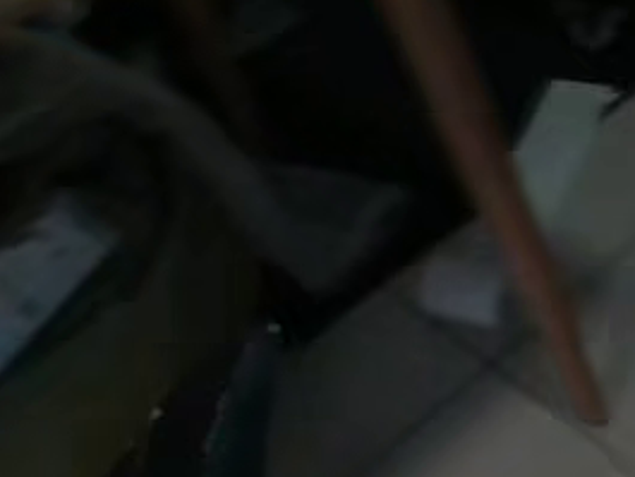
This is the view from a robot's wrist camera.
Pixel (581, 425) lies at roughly 957 millimeters from the camera.
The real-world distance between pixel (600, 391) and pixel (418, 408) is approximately 197 millimeters.
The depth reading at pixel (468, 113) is 727 millimeters.
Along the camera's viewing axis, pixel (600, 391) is 928 millimeters out.
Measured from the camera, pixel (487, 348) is 1066 millimeters away.
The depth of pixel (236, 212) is 1003 millimeters.
